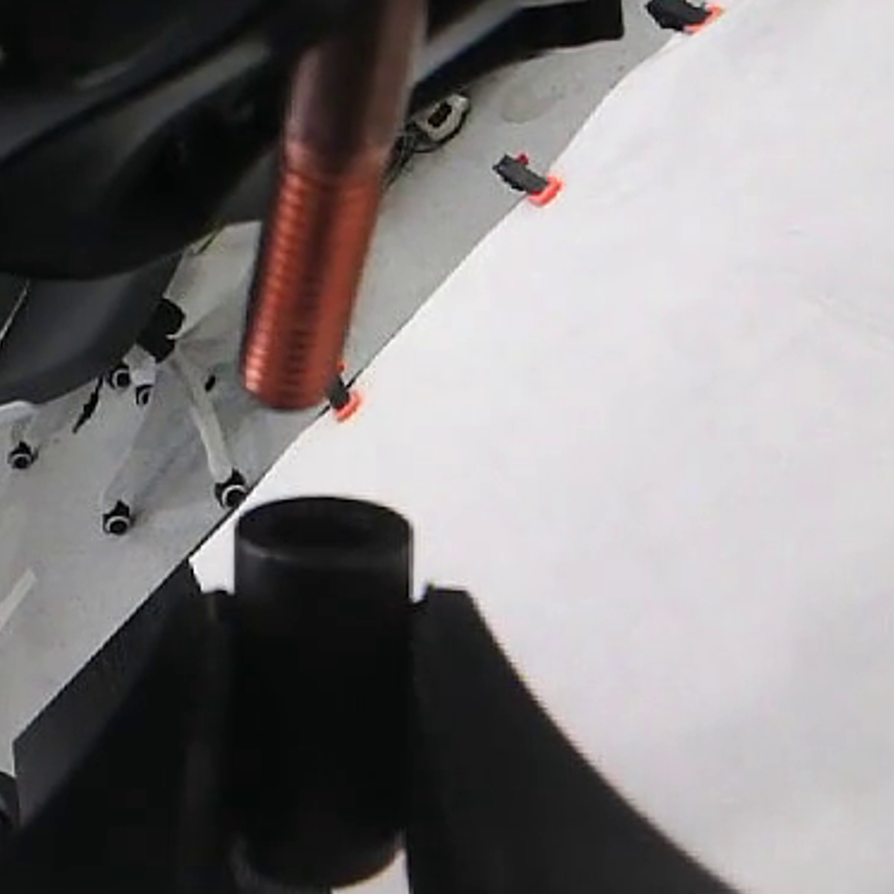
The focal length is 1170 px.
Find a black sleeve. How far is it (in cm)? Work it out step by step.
Location: (316, 692)
Opposite edges: (306, 887), (332, 498)
Size in pixels = sqrt((332 - 306)^2 + (887 - 498)^2) = 390 px
Real size ≈ 3.4 cm
Depth = focal length * real size / size in pixels = 1170 * 3.4 / 390 = 10.2 cm
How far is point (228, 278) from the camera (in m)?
3.057
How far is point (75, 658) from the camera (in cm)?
235.3
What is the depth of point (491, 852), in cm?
7.4
